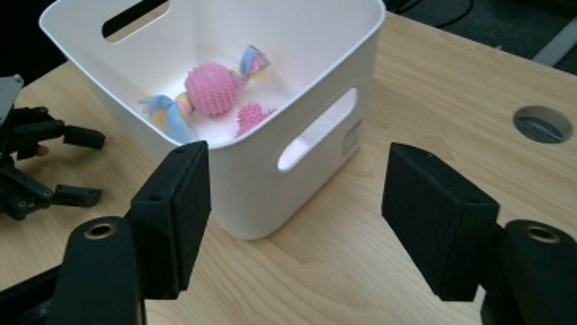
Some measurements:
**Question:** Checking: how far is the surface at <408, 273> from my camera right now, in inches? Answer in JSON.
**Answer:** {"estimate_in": 10.9}

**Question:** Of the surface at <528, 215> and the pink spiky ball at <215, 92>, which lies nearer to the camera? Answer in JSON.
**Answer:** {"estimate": "surface at <528, 215>"}

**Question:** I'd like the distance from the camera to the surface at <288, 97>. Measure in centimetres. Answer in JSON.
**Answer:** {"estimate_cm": 39.0}

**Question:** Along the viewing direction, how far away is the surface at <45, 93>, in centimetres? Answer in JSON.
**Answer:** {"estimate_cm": 45.4}

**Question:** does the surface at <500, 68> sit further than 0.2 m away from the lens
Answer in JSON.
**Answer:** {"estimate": true}

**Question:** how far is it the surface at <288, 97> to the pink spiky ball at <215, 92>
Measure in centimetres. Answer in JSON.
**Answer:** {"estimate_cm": 8.3}

